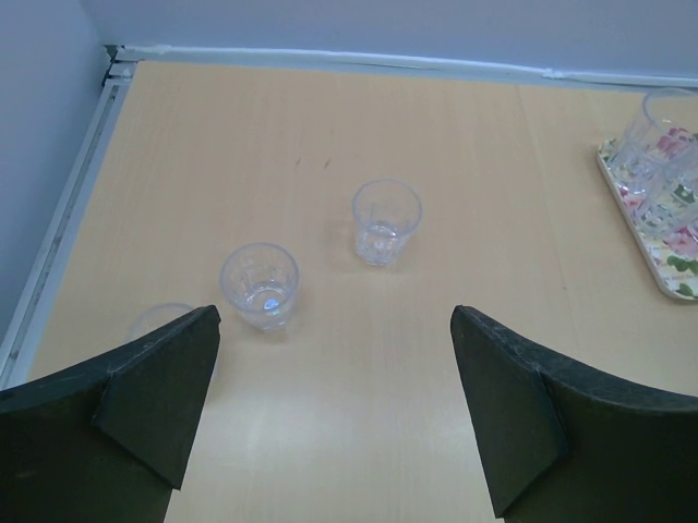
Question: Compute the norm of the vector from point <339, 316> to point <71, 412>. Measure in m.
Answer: Looks like 0.337 metres.

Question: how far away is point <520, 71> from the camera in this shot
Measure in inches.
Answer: It's about 23.4 inches away.

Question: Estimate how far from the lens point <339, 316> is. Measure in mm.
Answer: Point <339, 316> sits about 408 millimetres away.

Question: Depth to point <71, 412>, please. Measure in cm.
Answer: Somewhere near 7.3 centimetres.

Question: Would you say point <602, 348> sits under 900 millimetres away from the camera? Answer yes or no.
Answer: Yes.

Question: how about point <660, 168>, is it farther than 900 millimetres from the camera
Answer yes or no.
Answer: No.

